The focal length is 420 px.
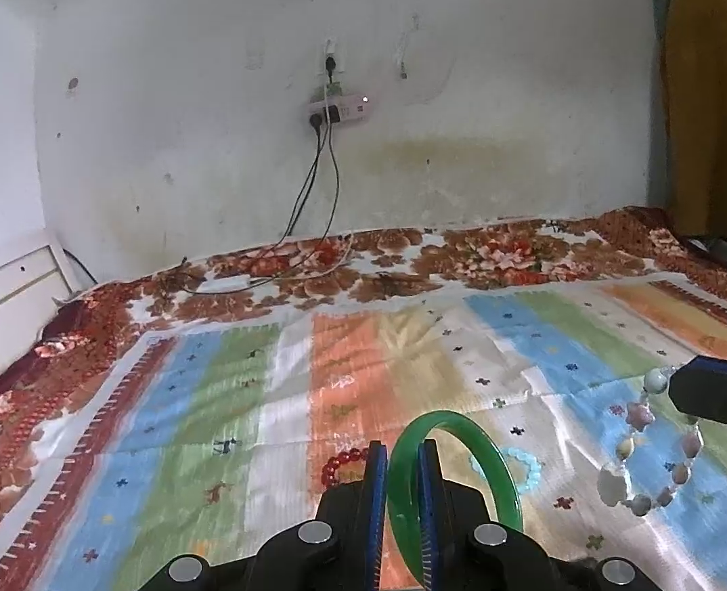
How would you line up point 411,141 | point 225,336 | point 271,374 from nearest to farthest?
1. point 271,374
2. point 225,336
3. point 411,141

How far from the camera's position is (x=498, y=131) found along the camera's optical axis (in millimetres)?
1165

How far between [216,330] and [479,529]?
33.12 inches

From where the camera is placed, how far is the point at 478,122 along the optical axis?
1153 millimetres

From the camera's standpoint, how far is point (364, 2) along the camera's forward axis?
1.00 m

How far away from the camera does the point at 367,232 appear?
3.973 feet

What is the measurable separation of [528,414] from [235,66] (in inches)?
45.54

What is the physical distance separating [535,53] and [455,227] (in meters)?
0.65

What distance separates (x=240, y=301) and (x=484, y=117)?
0.87 metres

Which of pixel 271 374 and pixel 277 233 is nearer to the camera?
pixel 271 374

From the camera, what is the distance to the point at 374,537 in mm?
75

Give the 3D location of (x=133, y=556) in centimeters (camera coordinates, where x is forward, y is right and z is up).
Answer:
(29.2, -22.7, -23.3)

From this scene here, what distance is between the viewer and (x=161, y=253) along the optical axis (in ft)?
3.90

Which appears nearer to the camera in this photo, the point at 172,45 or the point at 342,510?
the point at 342,510

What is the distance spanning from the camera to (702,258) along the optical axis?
0.94 metres

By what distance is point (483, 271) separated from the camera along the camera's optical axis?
1012 millimetres

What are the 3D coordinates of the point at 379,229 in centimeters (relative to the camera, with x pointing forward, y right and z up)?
(123.2, 4.5, 19.6)
